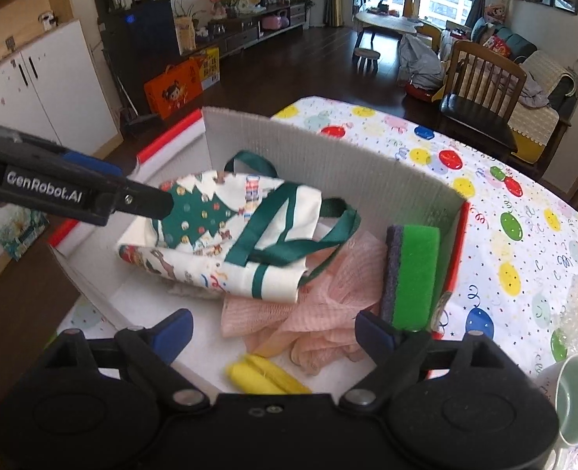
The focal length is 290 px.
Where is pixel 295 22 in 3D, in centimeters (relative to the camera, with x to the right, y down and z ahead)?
(12.0, -281.8, 310.0)

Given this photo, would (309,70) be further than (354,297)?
Yes

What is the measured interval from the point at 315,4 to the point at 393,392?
15.473 feet

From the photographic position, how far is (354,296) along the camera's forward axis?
0.582ft

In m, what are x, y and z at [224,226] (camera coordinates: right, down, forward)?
(-0.057, -0.008, 0.253)

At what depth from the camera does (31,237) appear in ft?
3.863

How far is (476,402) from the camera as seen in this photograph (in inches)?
1.99

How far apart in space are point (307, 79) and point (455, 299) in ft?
7.847

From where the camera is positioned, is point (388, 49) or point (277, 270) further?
point (388, 49)

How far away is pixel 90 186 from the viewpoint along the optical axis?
0.097 m

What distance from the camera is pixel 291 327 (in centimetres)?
16.6

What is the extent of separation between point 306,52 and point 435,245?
3.231 meters

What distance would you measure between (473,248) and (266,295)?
266mm

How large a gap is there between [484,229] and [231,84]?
2.340 metres

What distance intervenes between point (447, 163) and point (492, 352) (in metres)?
0.395

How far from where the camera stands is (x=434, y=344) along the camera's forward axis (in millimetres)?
89

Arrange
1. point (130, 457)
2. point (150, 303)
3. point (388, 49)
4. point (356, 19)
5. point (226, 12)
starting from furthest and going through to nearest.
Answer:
point (388, 49) > point (356, 19) > point (226, 12) > point (150, 303) > point (130, 457)

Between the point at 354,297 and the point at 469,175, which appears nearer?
the point at 354,297

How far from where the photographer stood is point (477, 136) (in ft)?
3.595

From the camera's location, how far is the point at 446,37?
8.265 feet

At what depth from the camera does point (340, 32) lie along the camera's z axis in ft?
11.048

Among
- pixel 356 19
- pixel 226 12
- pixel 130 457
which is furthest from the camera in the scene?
pixel 356 19

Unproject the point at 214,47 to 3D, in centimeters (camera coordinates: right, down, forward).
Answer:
(-60.1, -158.6, 203.3)
